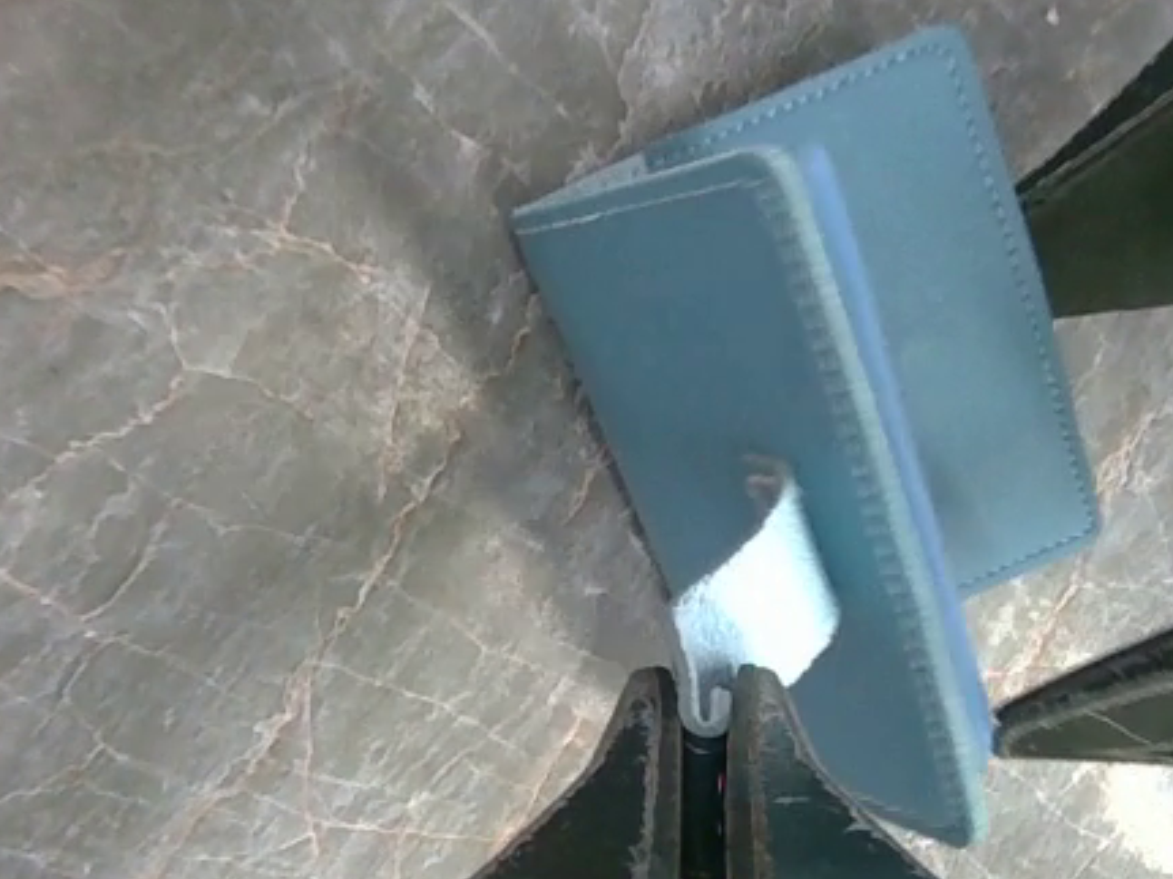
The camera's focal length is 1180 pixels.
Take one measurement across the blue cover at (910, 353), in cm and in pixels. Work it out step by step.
True size ≈ 9.4 cm
Endpoints: (798, 85), (1004, 578)
Size in pixels = sqrt((1004 - 798)^2 + (578 - 85)^2) = 534 px
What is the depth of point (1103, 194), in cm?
20.8
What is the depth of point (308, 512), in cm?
19.0
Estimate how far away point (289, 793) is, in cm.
19.4
